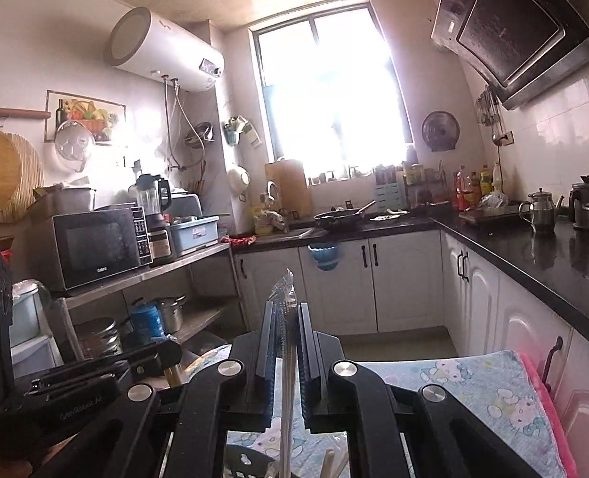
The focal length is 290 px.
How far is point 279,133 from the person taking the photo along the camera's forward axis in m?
2.33

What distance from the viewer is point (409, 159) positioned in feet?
6.42

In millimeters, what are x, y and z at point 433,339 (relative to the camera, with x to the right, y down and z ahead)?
(823, 587, 1488)

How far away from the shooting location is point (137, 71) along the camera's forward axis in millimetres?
1370

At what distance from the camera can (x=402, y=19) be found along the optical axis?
175.1 centimetres

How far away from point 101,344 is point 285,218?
5.140 ft

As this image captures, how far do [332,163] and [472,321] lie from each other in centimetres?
161.8

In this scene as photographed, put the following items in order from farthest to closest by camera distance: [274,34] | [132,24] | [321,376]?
[274,34]
[132,24]
[321,376]

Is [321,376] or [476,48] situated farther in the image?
[476,48]

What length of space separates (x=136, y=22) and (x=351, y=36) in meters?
1.73

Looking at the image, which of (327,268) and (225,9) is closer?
(327,268)

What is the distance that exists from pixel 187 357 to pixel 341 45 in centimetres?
257.2

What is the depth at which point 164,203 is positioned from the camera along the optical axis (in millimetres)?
1318

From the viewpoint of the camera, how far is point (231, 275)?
181.6 cm

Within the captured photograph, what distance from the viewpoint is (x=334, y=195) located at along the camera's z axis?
7.088 feet

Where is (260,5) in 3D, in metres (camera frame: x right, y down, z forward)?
(-0.272, -2.008, 1.875)

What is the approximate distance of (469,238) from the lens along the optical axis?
88.2 cm

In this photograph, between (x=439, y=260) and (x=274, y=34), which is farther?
(x=274, y=34)

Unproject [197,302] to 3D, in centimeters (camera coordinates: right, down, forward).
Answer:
(-63.6, 41.7, 179.8)

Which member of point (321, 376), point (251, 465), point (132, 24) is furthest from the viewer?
point (132, 24)

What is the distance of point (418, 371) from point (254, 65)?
2.51m

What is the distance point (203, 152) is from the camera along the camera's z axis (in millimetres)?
1972

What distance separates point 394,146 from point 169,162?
5.461 feet
